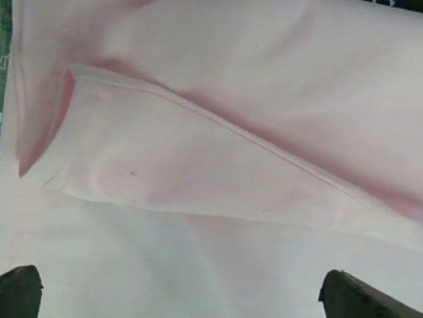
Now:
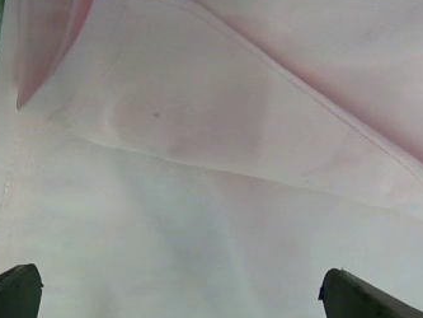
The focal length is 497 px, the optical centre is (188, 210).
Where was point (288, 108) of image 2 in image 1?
[241, 163]
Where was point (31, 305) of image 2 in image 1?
on the gripper
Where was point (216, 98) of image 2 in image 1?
[179, 156]
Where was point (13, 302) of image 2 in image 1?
on the gripper
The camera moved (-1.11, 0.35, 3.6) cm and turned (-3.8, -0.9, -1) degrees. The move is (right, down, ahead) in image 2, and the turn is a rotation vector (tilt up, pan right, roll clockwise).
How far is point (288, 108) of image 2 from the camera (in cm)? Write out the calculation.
Match in image 1: (241, 163)
Lens distortion: small
Without the rotation = (241, 163) rotated by (3.8, 0.9, 1) degrees = (251, 130)
Shift in x = 251 - 288 = -37 px
Pixels from centre = 251 - 188 = 63 px
Depth = (focal length * move right - pixels from centre * move ahead) / shift = (497 * (-1.11) - 63 * 3.6) / (-37) = (-551.67 - 226.8) / (-37) = -778.47 / (-37) = 21.0 cm
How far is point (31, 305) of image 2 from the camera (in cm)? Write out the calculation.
Match in image 1: it moves with the camera, so can't triangulate
Depth ~ 13.7 cm
